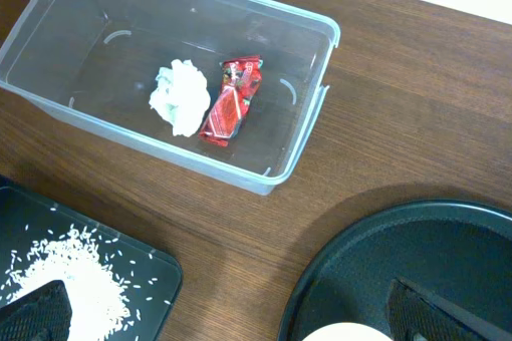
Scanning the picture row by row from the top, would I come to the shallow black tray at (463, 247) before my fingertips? Yes.
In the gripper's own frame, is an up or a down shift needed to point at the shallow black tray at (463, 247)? It's down in the gripper's frame.
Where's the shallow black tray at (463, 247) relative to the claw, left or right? Right, that's it.
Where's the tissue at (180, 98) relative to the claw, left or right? Left, that's it.
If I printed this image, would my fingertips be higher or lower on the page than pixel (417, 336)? In the image, the fingertips appear higher than pixel (417, 336).
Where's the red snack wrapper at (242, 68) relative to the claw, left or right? Right, that's it.
